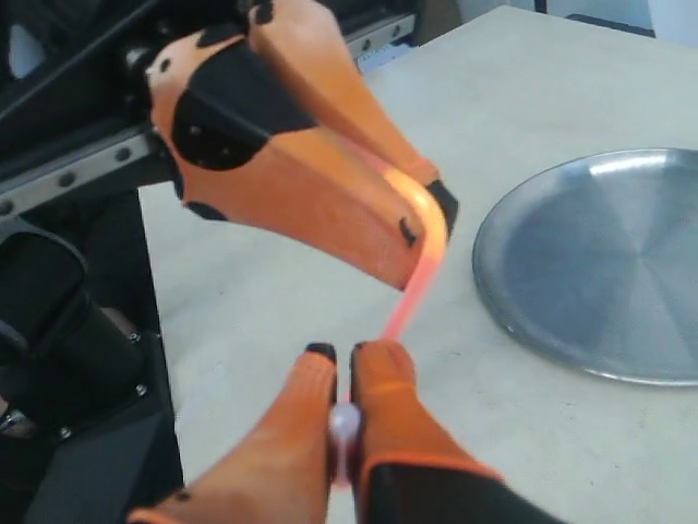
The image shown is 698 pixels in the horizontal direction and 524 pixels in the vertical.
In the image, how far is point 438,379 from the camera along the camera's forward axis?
1.357 feet

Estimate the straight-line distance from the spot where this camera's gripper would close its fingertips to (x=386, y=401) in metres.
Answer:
0.032

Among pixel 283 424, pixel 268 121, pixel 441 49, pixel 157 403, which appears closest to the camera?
pixel 283 424

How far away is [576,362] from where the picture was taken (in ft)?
1.254

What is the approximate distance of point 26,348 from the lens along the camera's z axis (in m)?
0.409

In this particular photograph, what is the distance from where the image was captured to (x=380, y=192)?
135mm

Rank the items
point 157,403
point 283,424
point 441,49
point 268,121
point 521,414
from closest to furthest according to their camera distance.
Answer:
point 283,424
point 268,121
point 521,414
point 157,403
point 441,49

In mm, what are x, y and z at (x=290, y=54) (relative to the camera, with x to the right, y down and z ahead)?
(-15, -47, 138)

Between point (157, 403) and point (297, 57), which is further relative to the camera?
point (157, 403)

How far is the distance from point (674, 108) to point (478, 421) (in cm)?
44.7

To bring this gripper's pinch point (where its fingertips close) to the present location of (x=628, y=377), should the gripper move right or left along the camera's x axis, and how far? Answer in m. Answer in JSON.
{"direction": "right", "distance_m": 0.187}

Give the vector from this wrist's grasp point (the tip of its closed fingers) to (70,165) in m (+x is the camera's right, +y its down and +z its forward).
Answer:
(-0.079, -0.052, 0.035)

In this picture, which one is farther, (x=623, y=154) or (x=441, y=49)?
(x=441, y=49)

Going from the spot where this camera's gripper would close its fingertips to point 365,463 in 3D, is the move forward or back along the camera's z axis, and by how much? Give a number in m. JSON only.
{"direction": "back", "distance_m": 0.045}

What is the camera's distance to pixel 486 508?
0.201 ft

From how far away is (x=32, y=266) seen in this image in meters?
0.417

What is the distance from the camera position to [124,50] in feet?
0.506

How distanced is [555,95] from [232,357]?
521mm

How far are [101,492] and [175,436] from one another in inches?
2.48

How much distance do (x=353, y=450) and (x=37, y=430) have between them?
0.474 metres

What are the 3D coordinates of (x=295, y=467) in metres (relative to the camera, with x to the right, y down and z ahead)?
(-0.007, 0.030, 0.070)

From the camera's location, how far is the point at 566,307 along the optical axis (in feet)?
1.391

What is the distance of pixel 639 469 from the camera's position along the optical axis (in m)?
0.324

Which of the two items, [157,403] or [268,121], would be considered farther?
[157,403]

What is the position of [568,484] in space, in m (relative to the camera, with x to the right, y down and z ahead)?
(0.134, 0.149, 0.328)

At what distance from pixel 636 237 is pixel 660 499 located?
8.79 inches
